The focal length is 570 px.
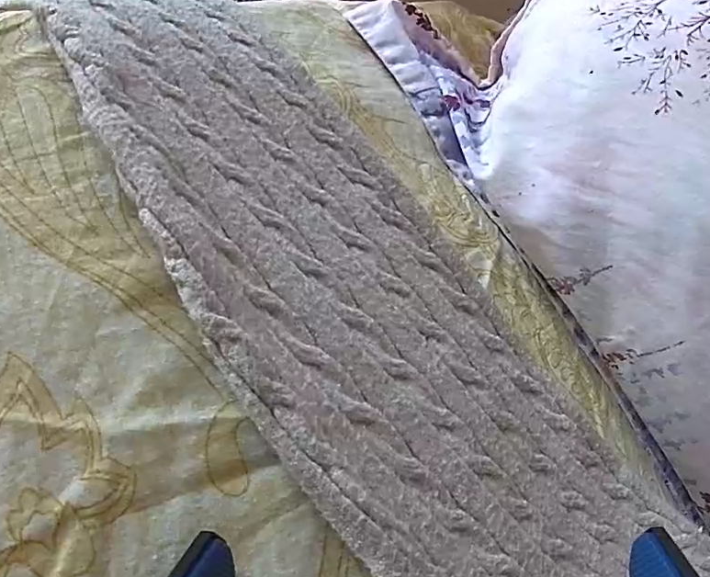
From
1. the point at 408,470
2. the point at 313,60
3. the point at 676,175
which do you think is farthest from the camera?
the point at 313,60

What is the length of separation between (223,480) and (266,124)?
11.7 centimetres

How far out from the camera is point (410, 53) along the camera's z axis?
0.261 meters

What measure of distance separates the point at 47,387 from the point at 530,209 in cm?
18.3

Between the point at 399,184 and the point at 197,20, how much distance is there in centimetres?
10.3

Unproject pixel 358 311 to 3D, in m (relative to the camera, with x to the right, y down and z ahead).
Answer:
(0.001, 0.007, 0.165)

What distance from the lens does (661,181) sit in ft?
0.595

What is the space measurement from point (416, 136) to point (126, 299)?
0.506ft

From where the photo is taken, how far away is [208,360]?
0.140 meters

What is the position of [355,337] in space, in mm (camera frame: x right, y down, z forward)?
(0, 14, 160)

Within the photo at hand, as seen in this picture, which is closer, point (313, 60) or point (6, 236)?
point (6, 236)

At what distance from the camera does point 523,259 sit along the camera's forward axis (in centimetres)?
24.3

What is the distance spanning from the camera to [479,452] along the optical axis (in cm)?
16.2

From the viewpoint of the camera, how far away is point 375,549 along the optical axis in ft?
0.398

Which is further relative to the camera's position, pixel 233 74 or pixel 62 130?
pixel 233 74

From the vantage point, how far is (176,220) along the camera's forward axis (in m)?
0.139

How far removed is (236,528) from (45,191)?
10.1 centimetres

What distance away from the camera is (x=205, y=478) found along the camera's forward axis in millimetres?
121

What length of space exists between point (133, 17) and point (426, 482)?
0.187 m

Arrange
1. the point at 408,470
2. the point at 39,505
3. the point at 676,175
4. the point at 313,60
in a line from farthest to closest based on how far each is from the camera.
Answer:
the point at 313,60 → the point at 676,175 → the point at 408,470 → the point at 39,505

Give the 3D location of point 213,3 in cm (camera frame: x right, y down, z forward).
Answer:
(-6.2, -12.1, 21.1)

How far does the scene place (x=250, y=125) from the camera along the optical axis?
18.2 cm
